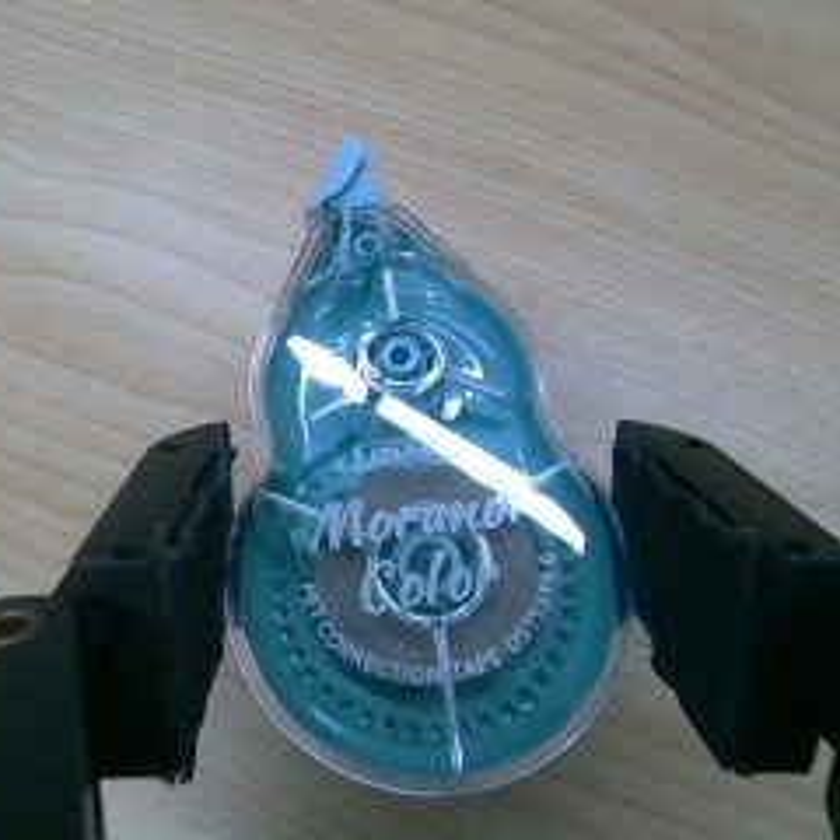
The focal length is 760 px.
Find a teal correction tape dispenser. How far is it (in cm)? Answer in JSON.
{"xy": [432, 593], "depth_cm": 7.7}
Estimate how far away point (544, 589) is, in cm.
7.8
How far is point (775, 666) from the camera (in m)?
0.069
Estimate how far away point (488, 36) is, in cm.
18.8
